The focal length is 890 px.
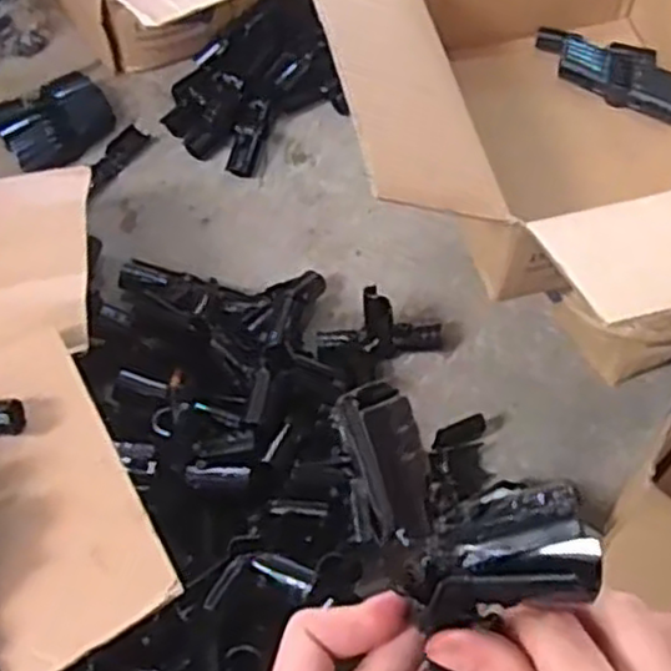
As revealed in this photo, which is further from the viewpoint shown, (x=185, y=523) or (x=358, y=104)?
(x=185, y=523)

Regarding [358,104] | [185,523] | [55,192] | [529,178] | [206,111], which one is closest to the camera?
[358,104]

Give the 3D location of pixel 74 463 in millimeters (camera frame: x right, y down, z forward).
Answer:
(-206, 99, 719)

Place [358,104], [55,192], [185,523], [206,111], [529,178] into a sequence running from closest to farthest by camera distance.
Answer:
[358,104] → [185,523] → [55,192] → [529,178] → [206,111]

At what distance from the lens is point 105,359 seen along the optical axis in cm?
87.1

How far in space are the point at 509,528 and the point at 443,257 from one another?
686 mm

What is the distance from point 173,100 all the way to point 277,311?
0.390 m

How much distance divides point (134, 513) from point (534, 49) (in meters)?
0.627

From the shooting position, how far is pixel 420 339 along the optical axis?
3.023 feet

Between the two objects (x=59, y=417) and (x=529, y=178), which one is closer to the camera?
(x=59, y=417)

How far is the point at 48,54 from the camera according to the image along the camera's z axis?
1167mm

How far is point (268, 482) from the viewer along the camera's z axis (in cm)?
79.3

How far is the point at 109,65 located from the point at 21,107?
0.431 ft

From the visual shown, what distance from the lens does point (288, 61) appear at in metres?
1.068

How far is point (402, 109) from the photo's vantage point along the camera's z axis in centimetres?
70.2

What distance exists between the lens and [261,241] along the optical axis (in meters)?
1.006

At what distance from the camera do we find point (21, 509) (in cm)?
70.5

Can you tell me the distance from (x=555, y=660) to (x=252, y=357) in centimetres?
57.8

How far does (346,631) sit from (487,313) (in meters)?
0.633

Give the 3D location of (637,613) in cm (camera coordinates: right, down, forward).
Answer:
(10.6, 9.6, 32.0)

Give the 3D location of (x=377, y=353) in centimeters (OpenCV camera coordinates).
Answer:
(4.3, 1.6, 91.0)

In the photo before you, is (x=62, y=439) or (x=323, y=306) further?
(x=323, y=306)

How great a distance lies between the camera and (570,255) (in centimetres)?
65.5
